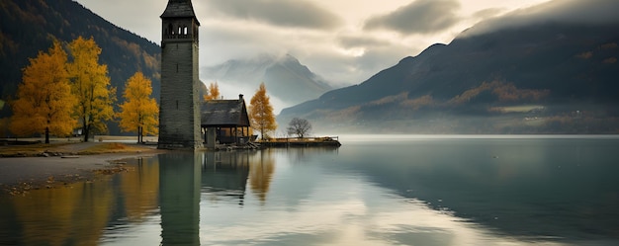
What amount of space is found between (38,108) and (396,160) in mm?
45720

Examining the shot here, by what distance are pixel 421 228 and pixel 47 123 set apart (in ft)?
169

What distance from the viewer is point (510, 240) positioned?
54.9ft

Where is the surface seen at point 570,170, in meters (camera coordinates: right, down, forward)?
(27.28, 4.97, 50.91)

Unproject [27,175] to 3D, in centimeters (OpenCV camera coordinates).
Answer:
(-1802, 334, 3103)

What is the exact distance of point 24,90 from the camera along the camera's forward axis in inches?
2197

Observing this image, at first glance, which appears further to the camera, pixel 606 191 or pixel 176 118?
pixel 176 118

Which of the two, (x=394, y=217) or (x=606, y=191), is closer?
(x=394, y=217)

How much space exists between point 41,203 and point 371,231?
14.9 meters

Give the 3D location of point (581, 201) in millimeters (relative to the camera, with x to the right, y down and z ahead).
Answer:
(15320, 4393, 27344)

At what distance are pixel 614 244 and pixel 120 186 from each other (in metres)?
24.9

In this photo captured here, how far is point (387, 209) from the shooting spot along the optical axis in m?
23.6

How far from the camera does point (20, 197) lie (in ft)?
76.6

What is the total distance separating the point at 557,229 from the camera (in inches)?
739

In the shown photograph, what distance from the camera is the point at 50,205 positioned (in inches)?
834

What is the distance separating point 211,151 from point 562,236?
63.2 meters

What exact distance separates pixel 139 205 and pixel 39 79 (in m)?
41.3

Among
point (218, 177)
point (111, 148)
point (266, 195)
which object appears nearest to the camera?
point (266, 195)

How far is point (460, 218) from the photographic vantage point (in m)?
21.1

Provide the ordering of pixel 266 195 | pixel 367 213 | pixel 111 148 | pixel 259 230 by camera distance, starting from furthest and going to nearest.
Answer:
pixel 111 148 > pixel 266 195 > pixel 367 213 > pixel 259 230

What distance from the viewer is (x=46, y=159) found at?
1724 inches

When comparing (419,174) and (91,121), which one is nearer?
(419,174)

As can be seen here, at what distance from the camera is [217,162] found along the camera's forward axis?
175 feet
